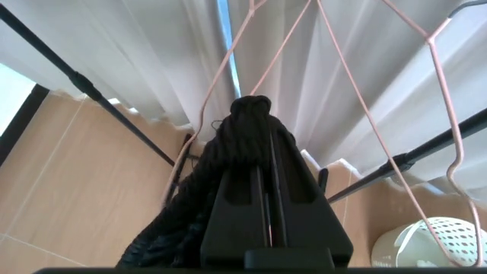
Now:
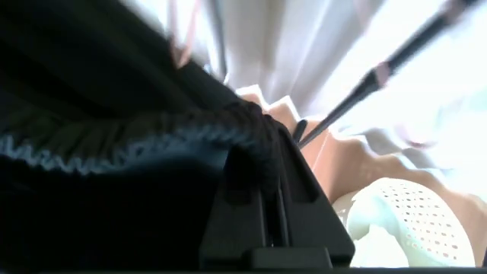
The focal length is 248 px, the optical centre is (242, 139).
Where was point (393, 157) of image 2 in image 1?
[420, 187]
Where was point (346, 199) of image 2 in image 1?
[387, 243]
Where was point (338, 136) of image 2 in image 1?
[361, 177]
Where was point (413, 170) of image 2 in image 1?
[443, 196]
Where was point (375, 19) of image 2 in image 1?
[379, 98]
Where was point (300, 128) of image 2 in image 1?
[323, 177]
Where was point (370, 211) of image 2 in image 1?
[412, 248]
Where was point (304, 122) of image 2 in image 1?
[326, 170]
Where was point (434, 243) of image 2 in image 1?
out of view
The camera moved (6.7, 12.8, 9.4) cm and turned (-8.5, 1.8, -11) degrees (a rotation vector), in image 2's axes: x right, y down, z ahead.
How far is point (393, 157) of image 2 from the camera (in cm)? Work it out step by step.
In image 1: (420, 187)
Lens distortion: small
Without the rotation = (420, 187) rotated by (8.5, -1.8, 11) degrees = (396, 180)
Disparity in y = 180 - 157 = 23 px
Pixels from centre = 180 - 139 = 41 px
Depth = (focal length * move down - pixels from centre * move ahead) / disparity = (248 * 12.8 - 41 * 9.4) / 23 = (3174.4 - 385.4) / 23 = 2789 / 23 = 121.3 cm
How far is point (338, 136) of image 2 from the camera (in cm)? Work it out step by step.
In image 1: (361, 177)
Lens distortion: small
Without the rotation = (361, 177) rotated by (8.5, -1.8, 11) degrees = (344, 160)
Disparity in y = 160 - 136 = 24 px
Pixels from centre = 160 - 139 = 21 px
Depth = (focal length * move down - pixels from centre * move ahead) / disparity = (248 * 12.8 - 21 * 9.4) / 24 = (3174.4 - 197.4) / 24 = 2977 / 24 = 124.0 cm
